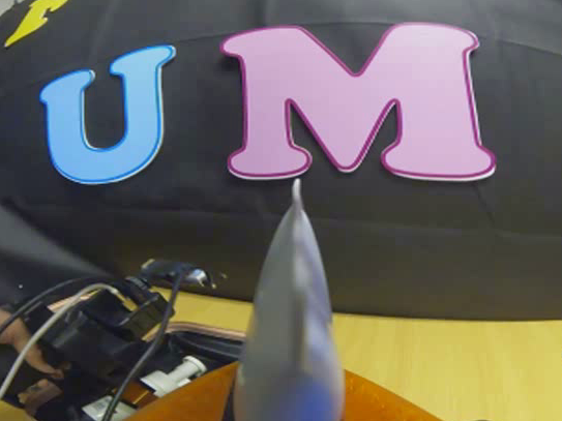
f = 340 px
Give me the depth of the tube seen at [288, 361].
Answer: Its depth is about 6.4 cm.
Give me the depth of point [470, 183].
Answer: Its depth is about 38.9 cm.
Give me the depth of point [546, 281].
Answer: Its depth is about 38.0 cm.
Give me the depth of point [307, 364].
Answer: Its depth is about 6.3 cm.
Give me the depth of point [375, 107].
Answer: Its depth is about 40.6 cm.
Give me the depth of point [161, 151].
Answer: Its depth is about 51.1 cm.
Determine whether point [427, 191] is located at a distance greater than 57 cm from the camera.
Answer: no
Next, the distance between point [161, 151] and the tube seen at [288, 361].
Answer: Somewhere around 51.1 cm.
